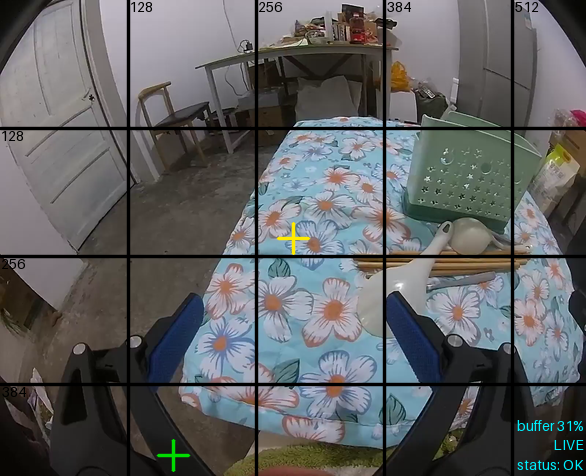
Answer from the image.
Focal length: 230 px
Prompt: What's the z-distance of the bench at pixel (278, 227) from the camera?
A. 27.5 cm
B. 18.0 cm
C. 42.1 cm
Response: A

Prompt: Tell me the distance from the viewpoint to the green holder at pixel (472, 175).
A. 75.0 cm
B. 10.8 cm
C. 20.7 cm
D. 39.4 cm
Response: C

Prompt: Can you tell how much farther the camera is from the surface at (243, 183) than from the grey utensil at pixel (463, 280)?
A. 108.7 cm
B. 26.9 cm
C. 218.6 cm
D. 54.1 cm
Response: A

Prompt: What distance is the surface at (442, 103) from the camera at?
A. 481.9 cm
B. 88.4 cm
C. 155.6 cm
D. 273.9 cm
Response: C

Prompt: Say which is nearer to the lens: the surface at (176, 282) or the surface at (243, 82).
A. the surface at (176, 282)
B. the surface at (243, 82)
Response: A

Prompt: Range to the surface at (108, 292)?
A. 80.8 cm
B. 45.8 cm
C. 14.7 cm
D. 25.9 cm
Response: A

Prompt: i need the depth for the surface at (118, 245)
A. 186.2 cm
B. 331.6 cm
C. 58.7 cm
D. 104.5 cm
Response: D

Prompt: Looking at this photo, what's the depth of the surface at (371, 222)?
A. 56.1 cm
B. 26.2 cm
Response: B

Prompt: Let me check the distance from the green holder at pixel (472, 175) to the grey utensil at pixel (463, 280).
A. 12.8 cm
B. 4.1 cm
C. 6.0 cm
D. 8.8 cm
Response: A

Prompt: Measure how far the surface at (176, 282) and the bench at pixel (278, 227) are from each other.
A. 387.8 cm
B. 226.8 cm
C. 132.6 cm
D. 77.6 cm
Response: D

